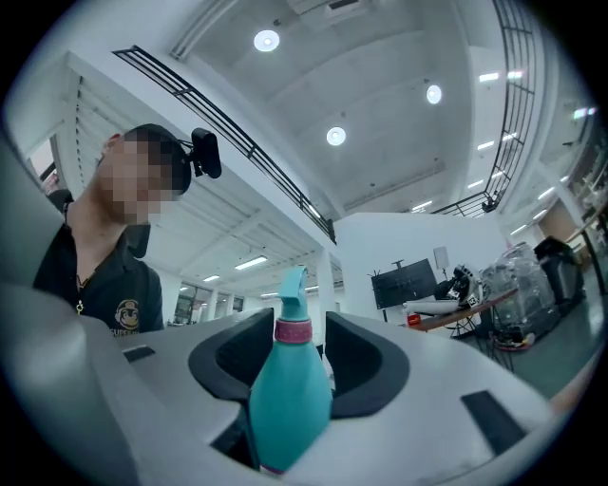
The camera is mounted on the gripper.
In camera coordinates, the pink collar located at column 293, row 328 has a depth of 0.3 feet.
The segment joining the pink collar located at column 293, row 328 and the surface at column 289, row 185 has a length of 10.2 feet.
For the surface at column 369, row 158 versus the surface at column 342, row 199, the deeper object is the surface at column 342, row 199.
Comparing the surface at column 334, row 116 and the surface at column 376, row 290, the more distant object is the surface at column 334, row 116.
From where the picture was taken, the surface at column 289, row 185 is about 9.6 feet away.
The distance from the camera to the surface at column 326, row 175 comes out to 14.8 feet.
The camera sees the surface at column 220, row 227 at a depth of 9.0 feet.
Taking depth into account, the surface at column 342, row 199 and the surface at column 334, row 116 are 9.7 feet apart.
